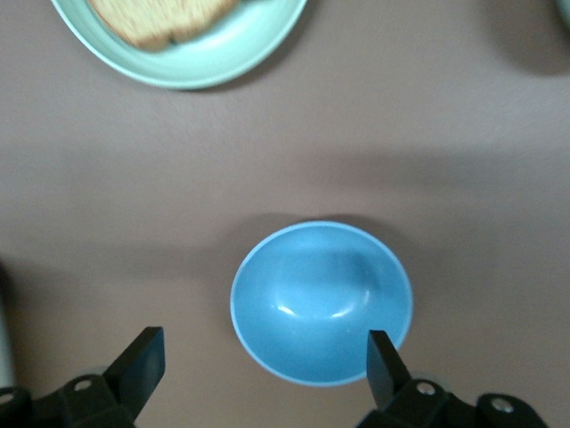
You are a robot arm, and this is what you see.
Input: Between the spot at pixel (123, 303) and the spot at pixel (270, 339), what's the distance? Report lengths in mm. A rough figure will do. Digits only.
Output: 147
Input: Which is nearest the camera out of the spot at pixel (33, 338) and the spot at pixel (270, 339)?
Output: spot at pixel (270, 339)
Input: Which of these two is further from the camera: the spot at pixel (526, 176), the spot at pixel (123, 303)?
Output: spot at pixel (123, 303)
Input: Ranking the spot at pixel (432, 103) and the spot at pixel (173, 301) by distance from the camera, which comes out farther?
Output: spot at pixel (173, 301)
Input: How far away does the spot at pixel (363, 352) sit from the point where this was shot? Report lengths in mm. A rough figure will do. Digits only.
Output: 282
